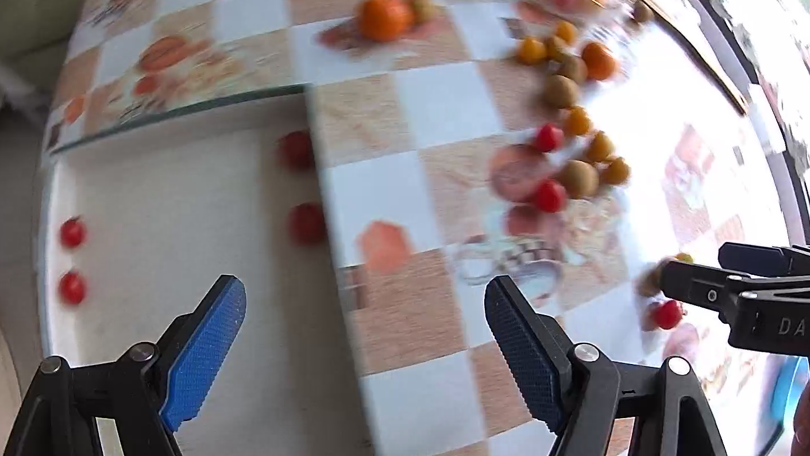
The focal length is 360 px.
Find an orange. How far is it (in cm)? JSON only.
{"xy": [385, 17], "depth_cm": 23.2}
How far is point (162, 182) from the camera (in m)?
0.216
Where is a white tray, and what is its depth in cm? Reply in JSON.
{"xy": [181, 202], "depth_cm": 21.1}
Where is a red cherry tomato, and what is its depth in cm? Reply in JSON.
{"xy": [305, 217], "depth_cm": 19.4}
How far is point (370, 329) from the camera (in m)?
0.191
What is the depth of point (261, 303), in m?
0.191
